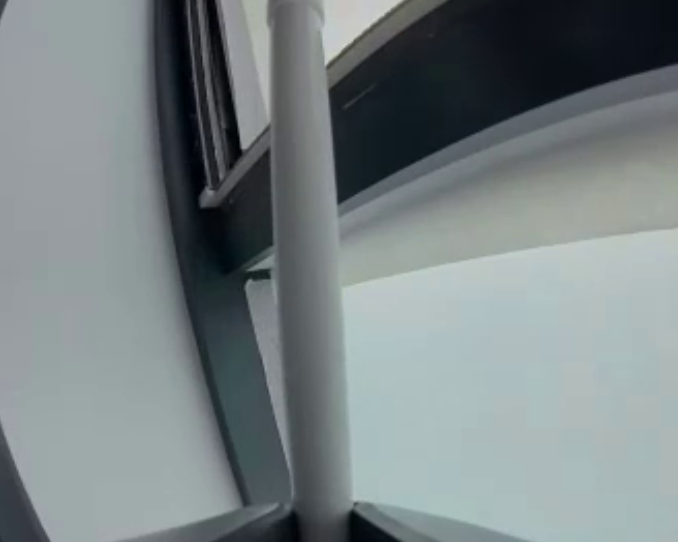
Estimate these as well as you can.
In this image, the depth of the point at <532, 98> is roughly 14.4 cm.
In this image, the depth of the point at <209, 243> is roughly 38.5 cm.
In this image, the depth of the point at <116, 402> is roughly 28.9 cm.
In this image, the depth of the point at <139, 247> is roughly 35.7 cm.
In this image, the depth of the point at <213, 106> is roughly 39.5 cm.
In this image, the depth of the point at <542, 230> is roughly 19.0 cm.
